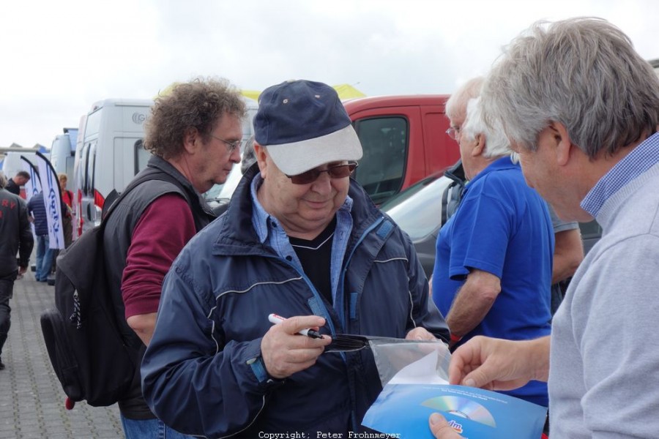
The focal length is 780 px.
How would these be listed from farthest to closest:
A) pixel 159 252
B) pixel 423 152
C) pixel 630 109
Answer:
pixel 423 152, pixel 159 252, pixel 630 109

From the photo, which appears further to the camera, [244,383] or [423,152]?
[423,152]

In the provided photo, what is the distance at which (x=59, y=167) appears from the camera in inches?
783

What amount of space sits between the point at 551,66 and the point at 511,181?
1448 millimetres

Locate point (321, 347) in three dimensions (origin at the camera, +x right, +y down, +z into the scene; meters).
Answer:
(-0.02, 0.31, 1.87)

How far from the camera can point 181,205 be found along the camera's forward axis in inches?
111

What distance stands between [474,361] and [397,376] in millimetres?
224

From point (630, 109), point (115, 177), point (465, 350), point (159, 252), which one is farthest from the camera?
point (115, 177)

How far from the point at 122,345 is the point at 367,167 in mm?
4872

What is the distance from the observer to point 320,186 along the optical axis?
2.23m

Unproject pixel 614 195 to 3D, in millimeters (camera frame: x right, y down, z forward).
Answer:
(513, -43, 1409)

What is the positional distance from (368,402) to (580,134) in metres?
1.00

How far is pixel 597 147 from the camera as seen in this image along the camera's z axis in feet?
4.83

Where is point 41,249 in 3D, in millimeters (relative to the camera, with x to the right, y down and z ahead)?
(-5835, 601, 15852)

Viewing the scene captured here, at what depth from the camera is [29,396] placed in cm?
721

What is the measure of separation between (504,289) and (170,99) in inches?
60.0

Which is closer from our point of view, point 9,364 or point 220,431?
point 220,431

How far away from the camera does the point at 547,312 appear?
3004mm

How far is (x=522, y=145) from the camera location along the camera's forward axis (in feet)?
5.29

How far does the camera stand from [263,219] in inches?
88.4

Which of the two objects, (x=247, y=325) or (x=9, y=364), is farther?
(x=9, y=364)

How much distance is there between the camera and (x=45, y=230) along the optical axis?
15203 millimetres

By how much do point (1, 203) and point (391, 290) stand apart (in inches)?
303
